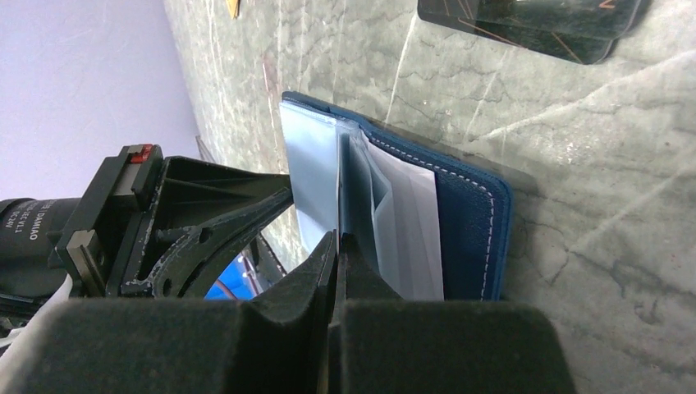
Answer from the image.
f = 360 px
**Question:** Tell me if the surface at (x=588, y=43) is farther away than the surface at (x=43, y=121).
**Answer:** No

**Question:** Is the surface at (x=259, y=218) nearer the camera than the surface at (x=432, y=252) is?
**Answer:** No

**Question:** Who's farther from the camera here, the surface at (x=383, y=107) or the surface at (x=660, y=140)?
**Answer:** surface at (x=383, y=107)

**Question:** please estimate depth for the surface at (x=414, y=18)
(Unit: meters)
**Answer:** 0.106

